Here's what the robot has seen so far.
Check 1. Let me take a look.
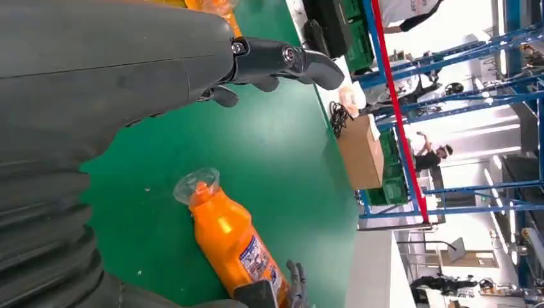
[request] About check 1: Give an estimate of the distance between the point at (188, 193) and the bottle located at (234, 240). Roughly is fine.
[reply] 86 millimetres
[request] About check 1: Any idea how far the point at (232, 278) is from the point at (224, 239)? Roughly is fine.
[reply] 62 millimetres
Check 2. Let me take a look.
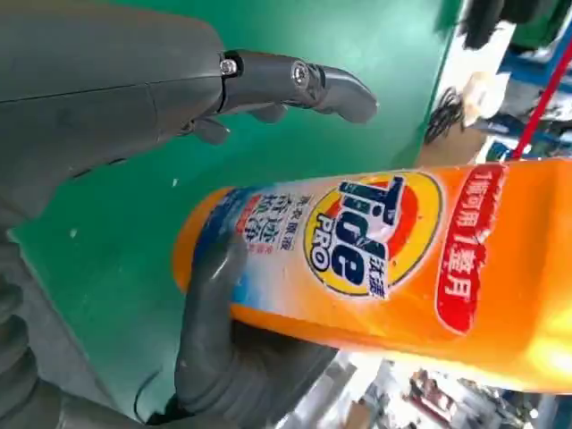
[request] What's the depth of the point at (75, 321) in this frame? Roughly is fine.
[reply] 331 millimetres
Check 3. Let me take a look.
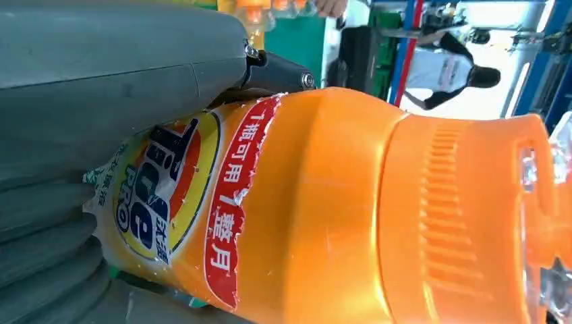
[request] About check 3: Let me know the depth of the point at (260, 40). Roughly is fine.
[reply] 493 millimetres
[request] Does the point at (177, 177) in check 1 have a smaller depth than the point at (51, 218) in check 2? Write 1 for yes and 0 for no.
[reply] 0
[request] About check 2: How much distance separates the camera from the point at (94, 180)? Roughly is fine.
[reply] 287 millimetres
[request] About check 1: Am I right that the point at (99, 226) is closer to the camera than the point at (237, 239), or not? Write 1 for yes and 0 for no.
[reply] 1
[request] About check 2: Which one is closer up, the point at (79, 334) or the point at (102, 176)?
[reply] the point at (102, 176)
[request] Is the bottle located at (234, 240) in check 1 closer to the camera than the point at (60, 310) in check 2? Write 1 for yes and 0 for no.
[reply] 0
